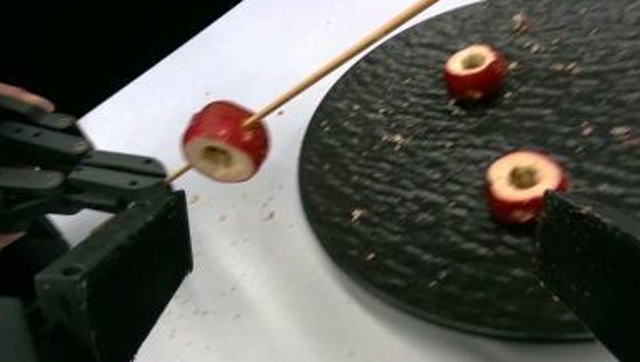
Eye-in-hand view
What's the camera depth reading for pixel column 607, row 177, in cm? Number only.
14.4

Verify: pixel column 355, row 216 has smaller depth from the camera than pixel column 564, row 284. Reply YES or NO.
NO.

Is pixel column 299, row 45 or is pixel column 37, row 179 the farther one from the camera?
pixel column 299, row 45

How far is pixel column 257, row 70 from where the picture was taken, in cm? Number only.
34.7

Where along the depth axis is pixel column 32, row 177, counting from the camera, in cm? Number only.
15.7

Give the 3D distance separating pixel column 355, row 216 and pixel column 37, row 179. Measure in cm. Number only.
14.0

